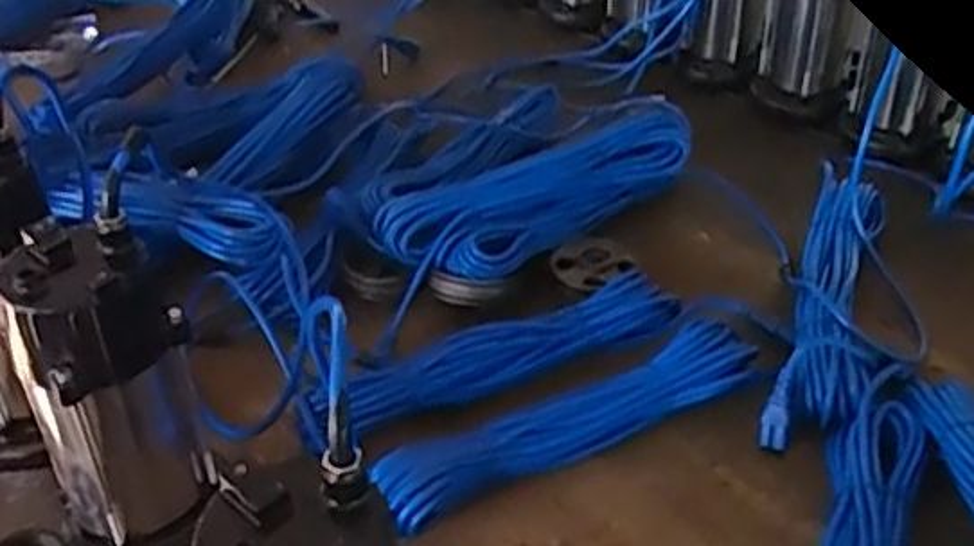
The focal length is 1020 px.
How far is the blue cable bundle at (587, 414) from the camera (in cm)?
80.9
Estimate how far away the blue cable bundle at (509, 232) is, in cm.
100.5
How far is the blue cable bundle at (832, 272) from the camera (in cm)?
93.6
